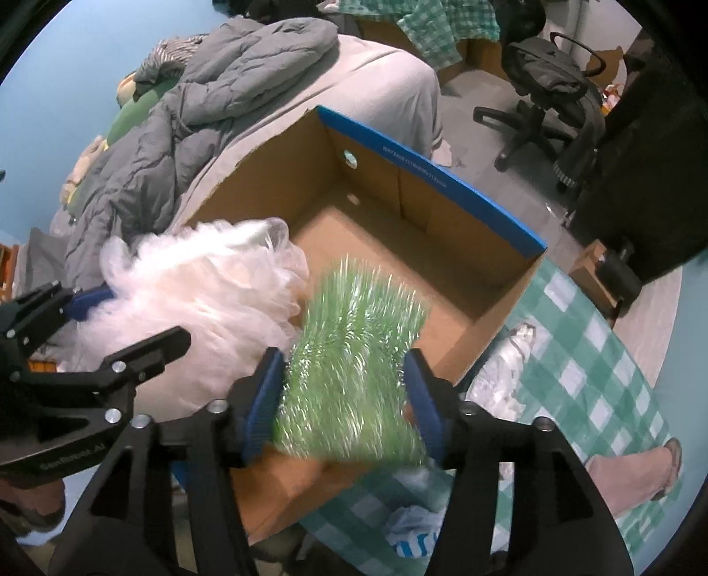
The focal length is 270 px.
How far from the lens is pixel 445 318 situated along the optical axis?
244mm

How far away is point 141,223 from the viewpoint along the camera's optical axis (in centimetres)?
63.1

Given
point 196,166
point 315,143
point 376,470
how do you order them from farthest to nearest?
point 196,166 > point 315,143 > point 376,470

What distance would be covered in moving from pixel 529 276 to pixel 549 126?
142.1cm

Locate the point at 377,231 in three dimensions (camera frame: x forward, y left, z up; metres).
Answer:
(0.283, -0.037, 0.060)

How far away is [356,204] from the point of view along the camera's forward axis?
0.297 meters

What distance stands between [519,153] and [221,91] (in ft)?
4.264

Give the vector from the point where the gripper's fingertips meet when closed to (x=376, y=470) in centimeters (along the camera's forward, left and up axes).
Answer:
(9.0, -3.2, -13.9)

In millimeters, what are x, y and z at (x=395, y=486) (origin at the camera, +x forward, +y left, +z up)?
(210, -51, -192)

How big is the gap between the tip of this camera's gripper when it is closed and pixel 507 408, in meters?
0.130

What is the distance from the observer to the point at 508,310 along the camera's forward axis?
136 mm

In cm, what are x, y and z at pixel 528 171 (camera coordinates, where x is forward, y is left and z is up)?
(98.2, -87.9, 54.8)

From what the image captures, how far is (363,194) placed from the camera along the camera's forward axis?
29.8 cm

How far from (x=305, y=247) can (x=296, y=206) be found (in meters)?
0.047

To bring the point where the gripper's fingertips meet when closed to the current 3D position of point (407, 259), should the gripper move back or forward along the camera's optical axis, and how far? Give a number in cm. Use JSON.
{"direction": "forward", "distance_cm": 13.9}

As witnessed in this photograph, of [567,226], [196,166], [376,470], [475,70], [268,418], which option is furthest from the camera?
[475,70]

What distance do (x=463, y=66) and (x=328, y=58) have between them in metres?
1.120

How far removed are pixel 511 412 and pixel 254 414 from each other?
0.172 m

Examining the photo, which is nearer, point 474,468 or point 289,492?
point 474,468

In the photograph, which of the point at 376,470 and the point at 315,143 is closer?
the point at 376,470

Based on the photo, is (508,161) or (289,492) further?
(508,161)

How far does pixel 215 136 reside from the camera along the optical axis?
700 millimetres

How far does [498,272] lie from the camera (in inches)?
7.96

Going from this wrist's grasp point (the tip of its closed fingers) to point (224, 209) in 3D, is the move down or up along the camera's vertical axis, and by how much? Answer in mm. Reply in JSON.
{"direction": "up", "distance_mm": 107}

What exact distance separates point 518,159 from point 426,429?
4.606 ft

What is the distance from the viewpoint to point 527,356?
201 millimetres

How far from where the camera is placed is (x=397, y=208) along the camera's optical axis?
0.270m
